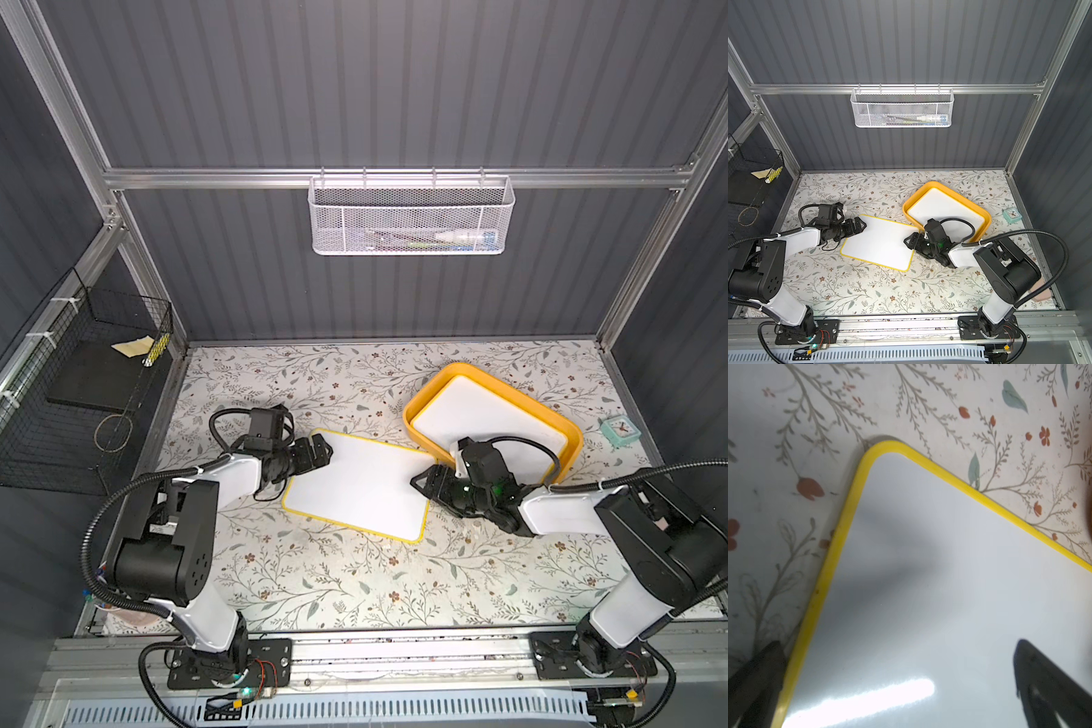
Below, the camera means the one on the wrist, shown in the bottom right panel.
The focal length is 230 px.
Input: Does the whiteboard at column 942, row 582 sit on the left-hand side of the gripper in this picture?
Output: no
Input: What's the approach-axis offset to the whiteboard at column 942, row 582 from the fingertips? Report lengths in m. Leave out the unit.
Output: 0.044
